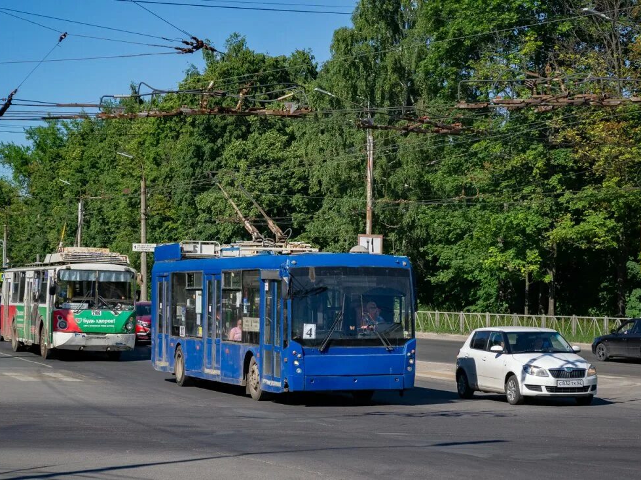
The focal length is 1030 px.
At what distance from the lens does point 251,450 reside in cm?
1227

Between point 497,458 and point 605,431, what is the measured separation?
354cm

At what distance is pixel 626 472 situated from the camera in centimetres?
1069

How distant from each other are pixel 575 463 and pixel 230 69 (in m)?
60.2

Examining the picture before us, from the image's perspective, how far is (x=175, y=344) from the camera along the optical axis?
2347 centimetres

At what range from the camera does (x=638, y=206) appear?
45.2m

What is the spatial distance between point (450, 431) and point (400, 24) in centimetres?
4535

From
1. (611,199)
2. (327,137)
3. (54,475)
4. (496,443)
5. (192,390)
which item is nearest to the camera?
(54,475)

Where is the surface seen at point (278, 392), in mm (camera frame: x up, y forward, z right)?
(-2669, 18110, -735)

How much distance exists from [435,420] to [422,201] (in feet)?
133

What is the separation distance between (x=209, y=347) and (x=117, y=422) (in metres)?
6.16

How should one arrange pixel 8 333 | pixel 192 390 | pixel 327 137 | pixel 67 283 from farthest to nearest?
pixel 327 137, pixel 8 333, pixel 67 283, pixel 192 390

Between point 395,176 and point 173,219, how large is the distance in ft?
93.8

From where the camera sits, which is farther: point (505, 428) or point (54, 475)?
point (505, 428)

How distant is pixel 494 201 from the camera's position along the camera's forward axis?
4953cm

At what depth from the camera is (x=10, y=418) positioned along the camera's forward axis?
15634mm

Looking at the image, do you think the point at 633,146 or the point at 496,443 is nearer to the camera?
the point at 496,443

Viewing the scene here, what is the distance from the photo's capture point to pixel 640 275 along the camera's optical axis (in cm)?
5187

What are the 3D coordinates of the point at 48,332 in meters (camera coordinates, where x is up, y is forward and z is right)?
(-2.74, 30.53, -8.03)

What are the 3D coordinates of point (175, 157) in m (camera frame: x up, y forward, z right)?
(6.37, 79.38, -11.17)

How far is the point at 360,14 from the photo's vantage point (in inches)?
2217

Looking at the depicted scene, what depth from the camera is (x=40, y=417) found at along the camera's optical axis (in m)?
15.9

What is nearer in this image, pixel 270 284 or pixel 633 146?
pixel 270 284
